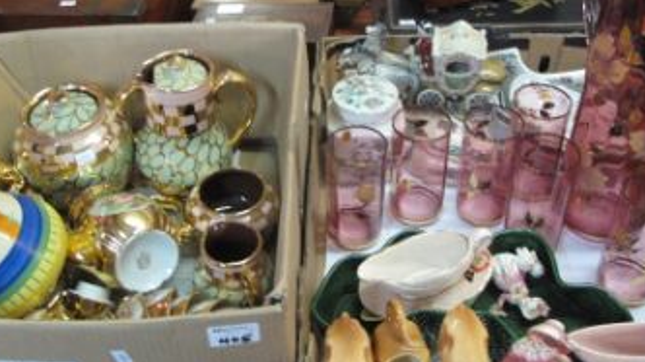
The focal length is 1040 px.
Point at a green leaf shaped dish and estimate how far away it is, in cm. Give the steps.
Position in the image: (498, 327)
Edge pixels: (315, 296), (630, 316)
Size in the image = √((630 - 315)² + (316 - 296)²) = 316 px
Actual size ≈ 32.5 cm
Distance from the camera = focal length × actual size / size in the image = 1040 × 32.5 / 316 = 107.0 cm
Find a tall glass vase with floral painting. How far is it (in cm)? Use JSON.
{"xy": [634, 67], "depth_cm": 108.5}
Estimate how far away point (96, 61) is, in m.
1.239
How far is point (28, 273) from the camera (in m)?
1.011
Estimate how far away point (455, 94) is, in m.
1.300
